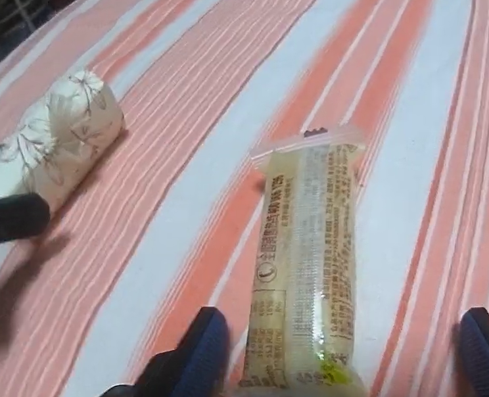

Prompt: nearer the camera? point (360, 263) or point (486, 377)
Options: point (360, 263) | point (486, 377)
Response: point (486, 377)

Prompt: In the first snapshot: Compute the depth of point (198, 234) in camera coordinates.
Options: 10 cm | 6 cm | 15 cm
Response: 15 cm

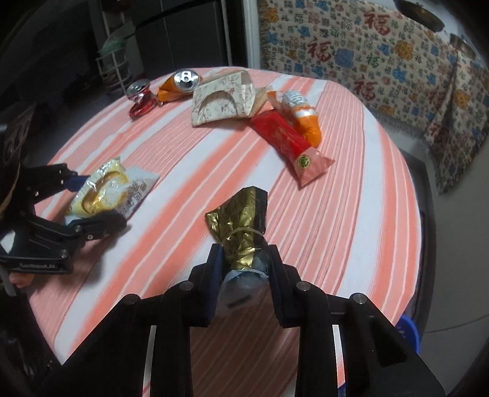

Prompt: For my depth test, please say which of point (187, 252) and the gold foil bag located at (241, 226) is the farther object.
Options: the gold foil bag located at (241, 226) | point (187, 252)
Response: point (187, 252)

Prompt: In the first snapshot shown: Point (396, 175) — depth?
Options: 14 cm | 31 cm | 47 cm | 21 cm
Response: 14 cm

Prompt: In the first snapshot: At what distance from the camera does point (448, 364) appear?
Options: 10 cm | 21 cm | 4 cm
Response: 10 cm

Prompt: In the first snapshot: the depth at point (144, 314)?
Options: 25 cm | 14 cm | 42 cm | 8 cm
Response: 14 cm

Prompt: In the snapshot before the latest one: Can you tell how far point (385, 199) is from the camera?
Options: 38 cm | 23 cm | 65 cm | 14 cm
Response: 14 cm

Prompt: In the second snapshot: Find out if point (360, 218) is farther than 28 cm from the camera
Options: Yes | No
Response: No

